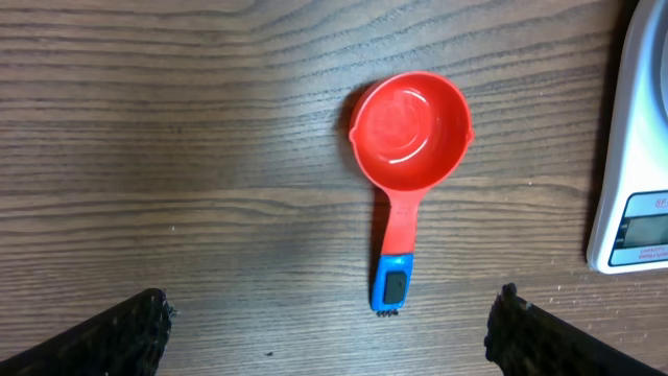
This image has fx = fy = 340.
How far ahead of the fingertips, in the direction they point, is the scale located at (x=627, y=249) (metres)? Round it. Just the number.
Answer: 0.12
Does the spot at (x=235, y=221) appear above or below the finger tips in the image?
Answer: above
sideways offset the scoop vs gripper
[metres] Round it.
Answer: 0.05 to the right
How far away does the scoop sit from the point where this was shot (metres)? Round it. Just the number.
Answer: 0.20
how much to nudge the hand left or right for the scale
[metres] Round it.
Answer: 0.20 to the right
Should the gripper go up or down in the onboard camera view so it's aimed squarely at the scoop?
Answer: up
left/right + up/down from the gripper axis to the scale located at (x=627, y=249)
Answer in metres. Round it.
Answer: 0.20 to the right, 0.07 down
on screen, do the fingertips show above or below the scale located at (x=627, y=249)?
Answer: below
